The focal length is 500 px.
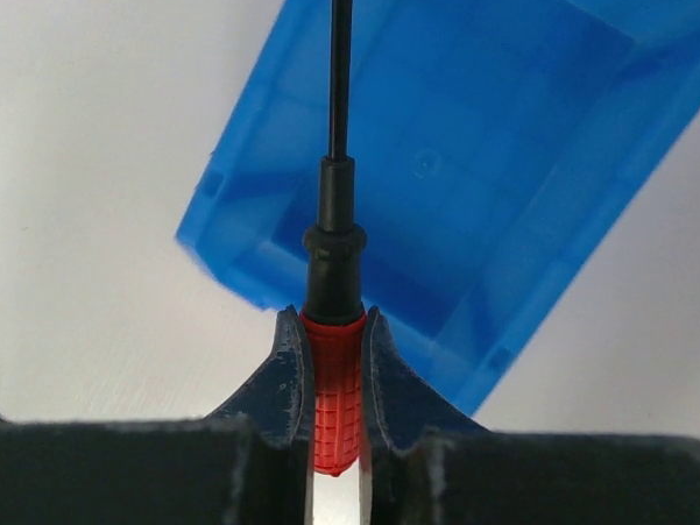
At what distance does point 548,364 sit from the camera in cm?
31.0

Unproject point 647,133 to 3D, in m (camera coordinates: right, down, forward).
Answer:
(0.108, -0.047, 0.183)

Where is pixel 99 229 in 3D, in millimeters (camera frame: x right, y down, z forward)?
(-183, -24, 363)

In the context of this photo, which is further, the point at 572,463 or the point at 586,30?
the point at 586,30

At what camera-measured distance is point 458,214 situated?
0.999 ft

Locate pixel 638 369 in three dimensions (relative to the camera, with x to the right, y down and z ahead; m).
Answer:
(0.173, 0.064, 0.300)

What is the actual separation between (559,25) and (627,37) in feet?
0.117

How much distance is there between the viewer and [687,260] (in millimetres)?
282

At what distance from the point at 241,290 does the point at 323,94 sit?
0.121 m

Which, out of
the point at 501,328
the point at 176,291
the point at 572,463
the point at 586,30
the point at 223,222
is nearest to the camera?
the point at 572,463

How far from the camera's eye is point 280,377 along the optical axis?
0.094 m

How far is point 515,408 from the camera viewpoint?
0.321m

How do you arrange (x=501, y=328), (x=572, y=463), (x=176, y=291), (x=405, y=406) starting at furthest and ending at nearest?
1. (x=176, y=291)
2. (x=501, y=328)
3. (x=405, y=406)
4. (x=572, y=463)

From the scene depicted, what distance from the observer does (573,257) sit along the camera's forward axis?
191mm

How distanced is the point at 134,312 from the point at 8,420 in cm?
16.3

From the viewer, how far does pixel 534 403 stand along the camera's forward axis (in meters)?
0.317

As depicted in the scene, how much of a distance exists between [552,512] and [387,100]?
0.289m

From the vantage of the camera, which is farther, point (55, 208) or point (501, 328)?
point (55, 208)

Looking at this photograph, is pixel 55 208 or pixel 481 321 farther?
pixel 55 208

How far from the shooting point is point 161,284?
363 mm

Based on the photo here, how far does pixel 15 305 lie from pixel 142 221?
13.6cm

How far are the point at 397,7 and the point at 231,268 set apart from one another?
178mm

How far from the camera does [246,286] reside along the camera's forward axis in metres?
0.297
